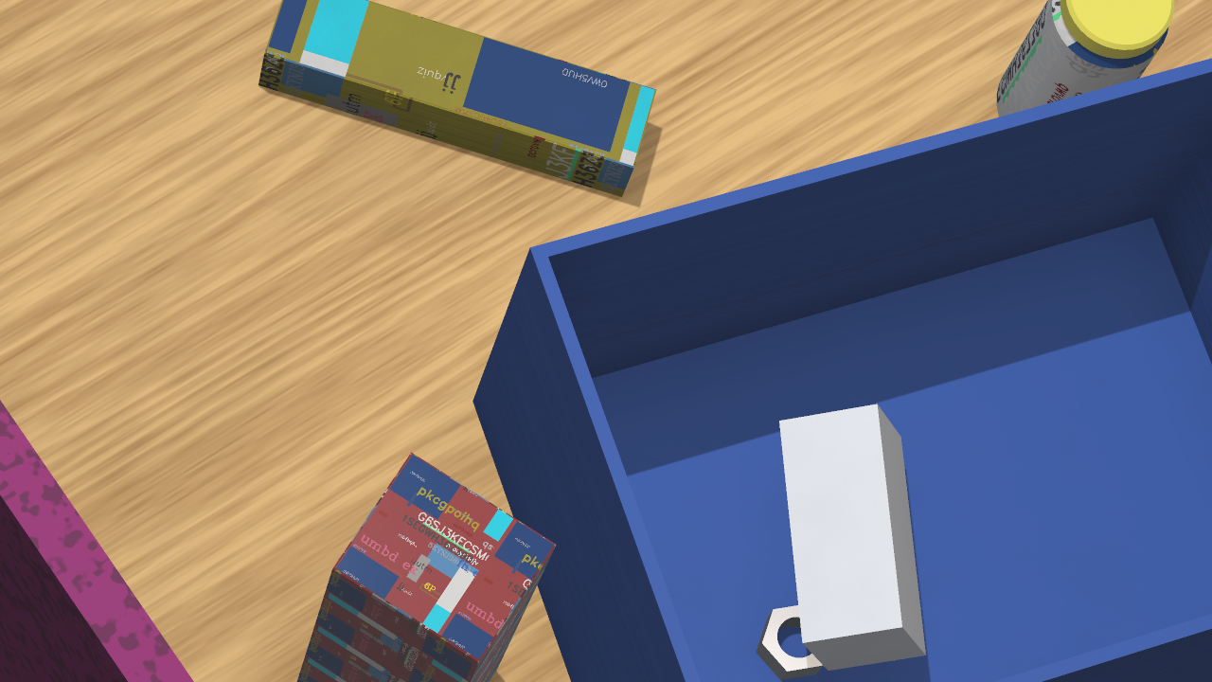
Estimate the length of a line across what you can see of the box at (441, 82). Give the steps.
Actual span ≈ 19.4 cm
Endpoints: (271, 30), (640, 143)
Span in the image = √((640 - 271)² + (143 - 30)²) = 386 px
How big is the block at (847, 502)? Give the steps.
Actual span ≈ 12.4 cm
Endpoints: (837, 411), (866, 664)
Span in the image = √((866 - 837)² + (664 - 411)²) = 255 px
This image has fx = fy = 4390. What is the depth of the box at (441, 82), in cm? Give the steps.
Depth = focal length · actual span / span in the image = 4390 · 19.4 / 386 = 220.6 cm
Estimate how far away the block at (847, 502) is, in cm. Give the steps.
Depth = focal length · actual span / span in the image = 4390 · 12.4 / 255 = 213.5 cm
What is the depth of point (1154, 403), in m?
2.249
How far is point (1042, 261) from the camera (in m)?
2.266
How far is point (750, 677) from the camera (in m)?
2.168
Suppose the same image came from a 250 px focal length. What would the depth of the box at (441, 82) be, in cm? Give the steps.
Depth = focal length · actual span / span in the image = 250 · 19.4 / 386 = 12.6 cm
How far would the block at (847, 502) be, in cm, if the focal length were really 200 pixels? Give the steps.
Depth = focal length · actual span / span in the image = 200 · 12.4 / 255 = 9.7 cm
